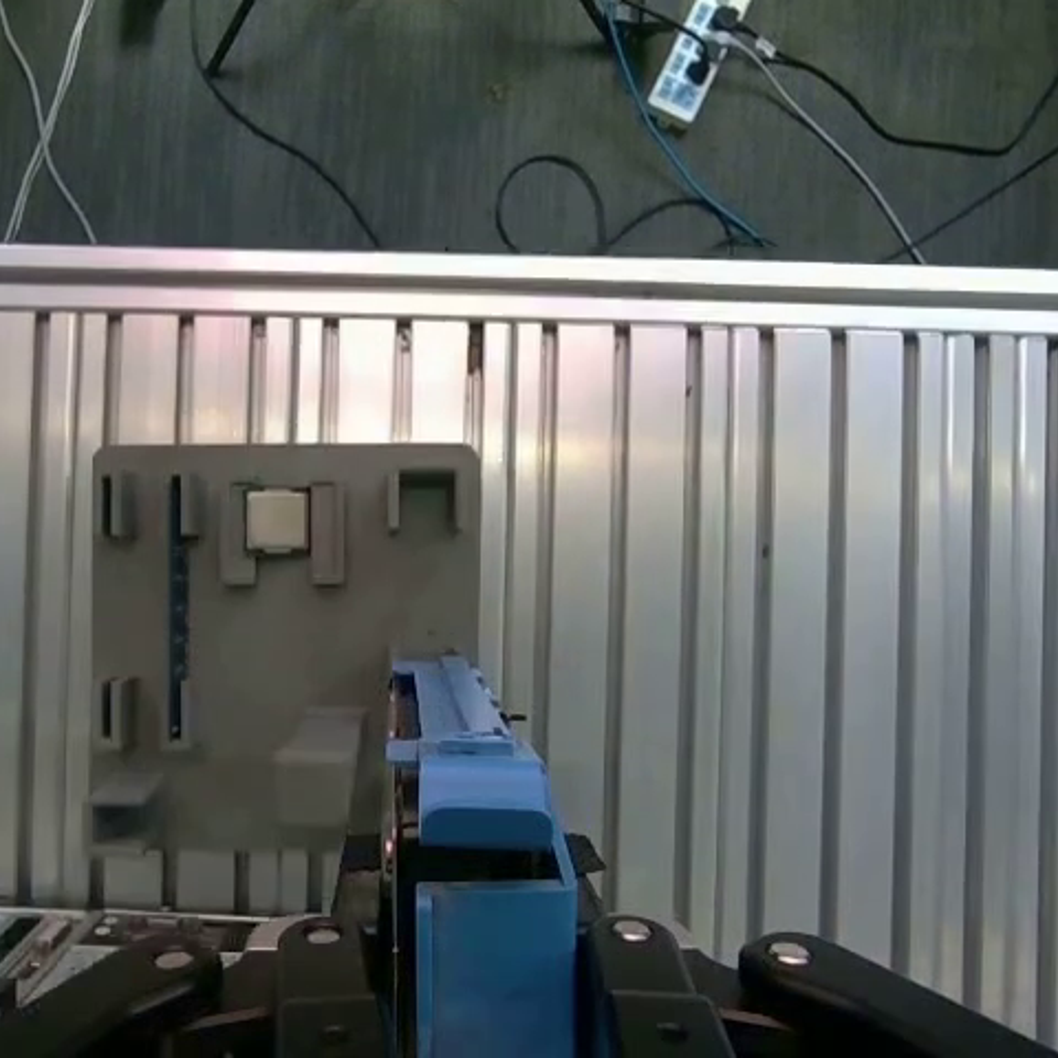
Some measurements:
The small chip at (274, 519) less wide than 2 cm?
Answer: no
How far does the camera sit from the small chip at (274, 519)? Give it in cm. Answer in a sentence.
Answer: The estimated depth of the small chip at (274, 519) from the camera is 46.1 cm.
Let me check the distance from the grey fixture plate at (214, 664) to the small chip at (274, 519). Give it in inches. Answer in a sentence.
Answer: Going straight from the grey fixture plate at (214, 664) to the small chip at (274, 519) covers 3.3 in.
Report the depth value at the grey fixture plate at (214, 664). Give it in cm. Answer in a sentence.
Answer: The grey fixture plate at (214, 664) appears at a camera distance of 46.9 cm.
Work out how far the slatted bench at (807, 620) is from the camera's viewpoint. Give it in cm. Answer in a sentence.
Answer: From the viewpoint of this photo, the slatted bench at (807, 620) is 47.7 cm away.
